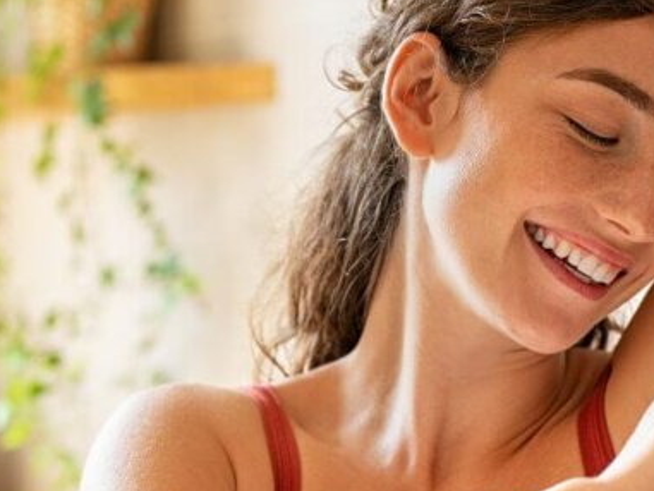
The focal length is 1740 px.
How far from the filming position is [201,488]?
84cm

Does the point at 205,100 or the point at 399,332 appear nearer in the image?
the point at 399,332

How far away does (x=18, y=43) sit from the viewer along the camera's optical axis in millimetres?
2027

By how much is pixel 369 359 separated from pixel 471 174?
18cm

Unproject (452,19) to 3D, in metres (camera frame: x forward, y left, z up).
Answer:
(0.89, -0.06, 0.11)

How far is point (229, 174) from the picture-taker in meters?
1.92

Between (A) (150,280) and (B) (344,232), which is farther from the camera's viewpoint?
(A) (150,280)

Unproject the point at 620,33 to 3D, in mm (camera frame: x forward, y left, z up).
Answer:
(822, -135, 97)

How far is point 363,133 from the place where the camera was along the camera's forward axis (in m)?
1.02

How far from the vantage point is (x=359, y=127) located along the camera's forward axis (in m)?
1.03

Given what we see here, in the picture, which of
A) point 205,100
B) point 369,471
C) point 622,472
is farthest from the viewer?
point 205,100

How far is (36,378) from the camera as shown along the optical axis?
1.97m

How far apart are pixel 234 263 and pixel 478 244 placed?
1077mm

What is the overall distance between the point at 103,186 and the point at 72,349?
19 centimetres

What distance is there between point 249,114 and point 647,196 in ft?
3.74

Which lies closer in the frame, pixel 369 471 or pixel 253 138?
pixel 369 471

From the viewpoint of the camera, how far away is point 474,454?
96cm

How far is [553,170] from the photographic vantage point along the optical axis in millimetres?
810

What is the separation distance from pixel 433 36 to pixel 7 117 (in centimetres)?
113

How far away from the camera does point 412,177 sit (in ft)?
3.13

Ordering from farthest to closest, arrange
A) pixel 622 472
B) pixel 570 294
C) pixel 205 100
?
pixel 205 100 → pixel 570 294 → pixel 622 472

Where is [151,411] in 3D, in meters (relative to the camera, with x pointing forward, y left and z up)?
(0.89, 0.09, -0.09)

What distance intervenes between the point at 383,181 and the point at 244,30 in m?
0.92
